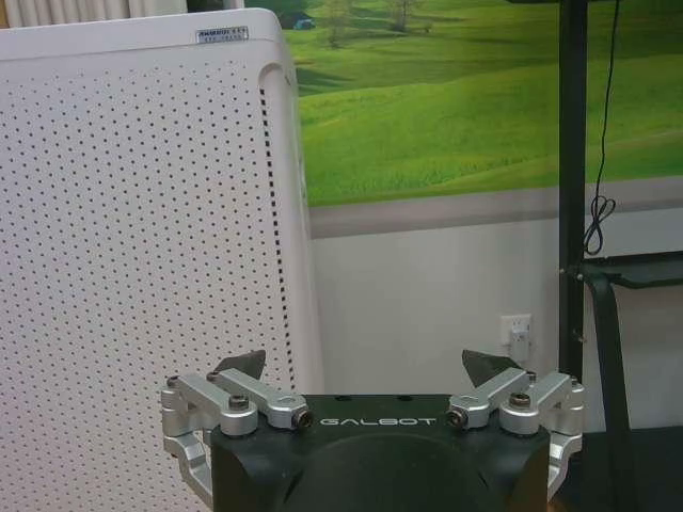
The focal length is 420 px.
Is distance camera to the surface at <22, 288> smaller than 40 centimeters? Yes or no?
No
which of the surface at <152, 267> and the surface at <507, 206> does the camera see from farther away
The surface at <507, 206> is deeper.
If I drew a straight line from the surface at <152, 267> to the surface at <22, 288>, how long would it be?
The distance is about 19.7 centimeters.
How much is the distance from the surface at <305, 141> to the surface at <498, 24>?
Somewhere around 55.7 centimeters.
How far do you reckon the surface at <507, 206> is from the surface at <188, 178>?
Looks like 82.7 centimeters.
Compared with the surface at <188, 178>, is the surface at <305, 141> closer to the camera? Yes or no?
No
So how far away from us is the surface at <498, 24> in this picture?
I'd say 102.9 centimeters.
